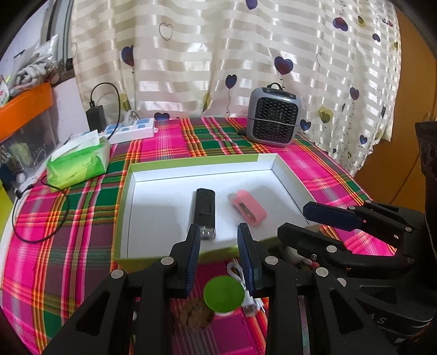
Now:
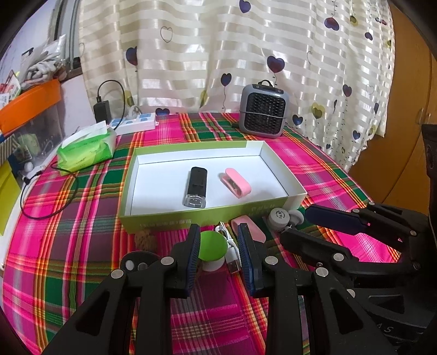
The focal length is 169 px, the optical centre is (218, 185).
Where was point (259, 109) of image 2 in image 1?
[269, 116]
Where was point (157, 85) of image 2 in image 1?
[155, 87]
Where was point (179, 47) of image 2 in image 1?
[179, 46]
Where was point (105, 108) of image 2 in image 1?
[98, 114]
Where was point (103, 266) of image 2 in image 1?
hidden
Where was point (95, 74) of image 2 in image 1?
[88, 76]
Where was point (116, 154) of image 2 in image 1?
[110, 168]
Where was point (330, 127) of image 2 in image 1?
[336, 131]
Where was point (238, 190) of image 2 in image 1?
[252, 216]
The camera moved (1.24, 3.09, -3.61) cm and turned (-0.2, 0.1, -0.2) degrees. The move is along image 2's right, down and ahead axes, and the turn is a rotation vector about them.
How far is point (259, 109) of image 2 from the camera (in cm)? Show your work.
Match in image 1: (269, 116)
Lens distortion: too large to triangulate
Estimated depth ≈ 36.6 cm
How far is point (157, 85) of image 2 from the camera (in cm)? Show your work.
Match in image 1: (155, 87)
Lens distortion: too large to triangulate
Estimated depth ≈ 40.4 cm
